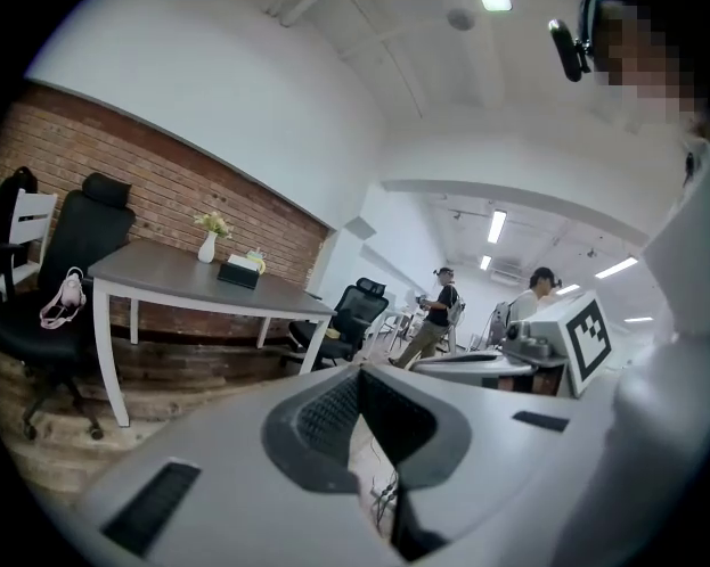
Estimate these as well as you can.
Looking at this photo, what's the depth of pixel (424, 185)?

4.9 ft

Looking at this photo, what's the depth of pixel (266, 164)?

3.5 ft

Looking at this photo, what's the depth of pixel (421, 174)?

4.8 ft

